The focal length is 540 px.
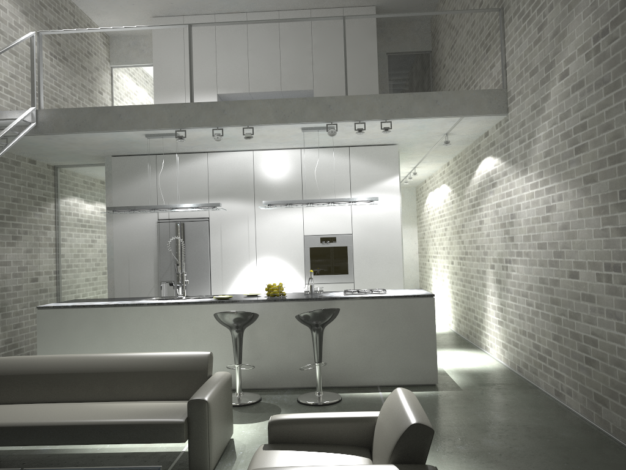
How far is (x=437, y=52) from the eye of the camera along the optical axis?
10.2m

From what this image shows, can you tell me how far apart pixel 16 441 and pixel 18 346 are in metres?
4.52

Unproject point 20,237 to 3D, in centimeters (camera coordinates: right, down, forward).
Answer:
(-414, 4, 768)

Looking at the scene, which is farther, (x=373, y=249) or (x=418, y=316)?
(x=373, y=249)

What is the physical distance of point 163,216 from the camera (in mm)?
7933

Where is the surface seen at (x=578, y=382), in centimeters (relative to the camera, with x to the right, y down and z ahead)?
(229, 127, 469)

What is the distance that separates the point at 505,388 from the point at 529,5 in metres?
3.93

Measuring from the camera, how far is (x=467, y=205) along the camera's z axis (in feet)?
27.3

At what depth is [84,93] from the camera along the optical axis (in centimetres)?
982

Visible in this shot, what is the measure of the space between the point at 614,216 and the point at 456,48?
18.0ft

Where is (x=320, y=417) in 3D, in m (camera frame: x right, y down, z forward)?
(0.04, 1.04, 3.08)

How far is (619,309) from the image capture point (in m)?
3.96

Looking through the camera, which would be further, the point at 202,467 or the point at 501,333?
the point at 501,333

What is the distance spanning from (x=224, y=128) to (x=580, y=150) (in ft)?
12.8

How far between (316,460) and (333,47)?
862cm

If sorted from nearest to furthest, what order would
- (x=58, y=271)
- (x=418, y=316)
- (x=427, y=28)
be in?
(x=418, y=316)
(x=58, y=271)
(x=427, y=28)

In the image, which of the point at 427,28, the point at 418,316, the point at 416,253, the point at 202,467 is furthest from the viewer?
the point at 416,253

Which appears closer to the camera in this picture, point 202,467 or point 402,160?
point 202,467

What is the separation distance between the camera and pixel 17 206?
763 cm

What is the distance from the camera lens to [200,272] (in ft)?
25.7

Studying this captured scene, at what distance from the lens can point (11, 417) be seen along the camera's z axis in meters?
3.71

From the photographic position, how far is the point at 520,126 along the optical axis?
5.89 m

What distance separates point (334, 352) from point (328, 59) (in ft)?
20.2
